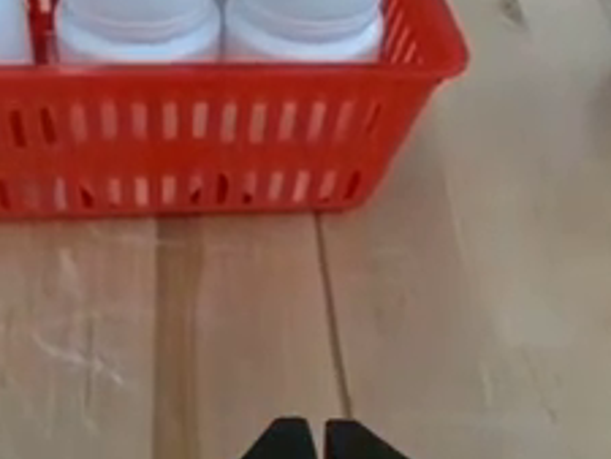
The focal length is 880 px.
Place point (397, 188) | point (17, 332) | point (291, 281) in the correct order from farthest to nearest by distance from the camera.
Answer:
point (397, 188)
point (291, 281)
point (17, 332)

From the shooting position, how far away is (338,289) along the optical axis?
235 millimetres

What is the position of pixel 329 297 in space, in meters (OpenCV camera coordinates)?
(0.006, 0.018, 0.233)

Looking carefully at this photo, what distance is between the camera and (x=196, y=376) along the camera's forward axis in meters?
0.211

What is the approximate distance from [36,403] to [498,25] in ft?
0.717

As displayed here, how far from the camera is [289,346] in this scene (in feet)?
0.723

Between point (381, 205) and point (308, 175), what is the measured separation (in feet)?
0.108

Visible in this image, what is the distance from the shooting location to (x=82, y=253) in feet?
0.763

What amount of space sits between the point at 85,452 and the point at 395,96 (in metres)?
0.109

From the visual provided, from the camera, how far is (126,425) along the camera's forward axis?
198 millimetres

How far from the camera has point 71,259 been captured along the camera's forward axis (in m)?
0.231

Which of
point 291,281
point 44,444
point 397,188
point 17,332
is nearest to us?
point 44,444

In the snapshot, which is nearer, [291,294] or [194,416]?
[194,416]

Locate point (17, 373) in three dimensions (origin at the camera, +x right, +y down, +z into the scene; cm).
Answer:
(-6.9, 3.4, 20.4)

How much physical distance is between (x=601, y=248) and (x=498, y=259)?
1.25 inches

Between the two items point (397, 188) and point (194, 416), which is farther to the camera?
point (397, 188)

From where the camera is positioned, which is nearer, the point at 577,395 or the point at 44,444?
the point at 44,444

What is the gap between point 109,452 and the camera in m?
0.193

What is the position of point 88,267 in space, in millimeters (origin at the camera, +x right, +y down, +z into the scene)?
(-57, 10, 230)

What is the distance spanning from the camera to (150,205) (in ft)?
0.774

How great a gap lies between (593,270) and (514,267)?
0.023m

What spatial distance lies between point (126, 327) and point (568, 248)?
0.127 m

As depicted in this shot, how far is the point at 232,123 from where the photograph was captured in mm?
213
